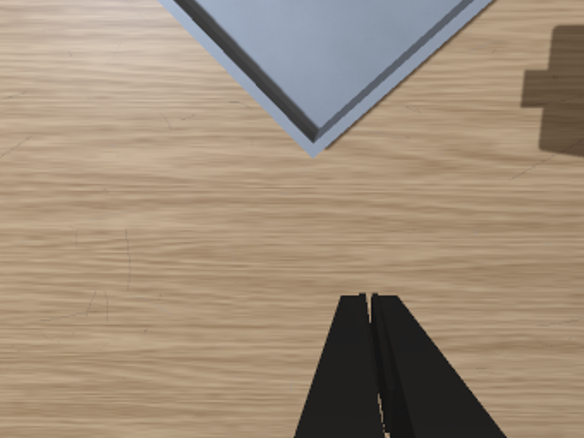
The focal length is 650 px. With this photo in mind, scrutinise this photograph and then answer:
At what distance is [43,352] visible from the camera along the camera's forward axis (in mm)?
501

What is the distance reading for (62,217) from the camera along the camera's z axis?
455 millimetres

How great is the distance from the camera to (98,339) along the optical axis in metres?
0.494

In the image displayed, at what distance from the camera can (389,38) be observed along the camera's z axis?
15.40 inches

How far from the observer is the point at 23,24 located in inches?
15.84

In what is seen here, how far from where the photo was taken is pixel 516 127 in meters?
0.413

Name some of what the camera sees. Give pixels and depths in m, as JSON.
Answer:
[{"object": "tray", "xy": [308, 23], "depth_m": 0.390}]

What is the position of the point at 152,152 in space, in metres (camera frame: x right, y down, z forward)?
(-0.093, -0.045, 0.432)

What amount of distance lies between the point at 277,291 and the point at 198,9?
0.662ft

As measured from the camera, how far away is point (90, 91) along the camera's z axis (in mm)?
417

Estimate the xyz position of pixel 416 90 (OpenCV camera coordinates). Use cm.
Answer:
(7.9, -8.2, 40.6)

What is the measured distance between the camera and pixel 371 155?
42.5 centimetres
